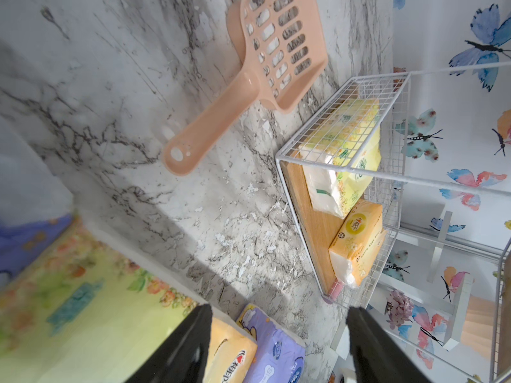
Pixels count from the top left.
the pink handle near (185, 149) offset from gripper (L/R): 0.059 m to the left
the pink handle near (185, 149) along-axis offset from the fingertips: 0.072 m
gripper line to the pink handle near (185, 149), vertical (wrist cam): 0.051 m up
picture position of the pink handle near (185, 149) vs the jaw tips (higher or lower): higher
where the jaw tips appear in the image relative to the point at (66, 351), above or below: above
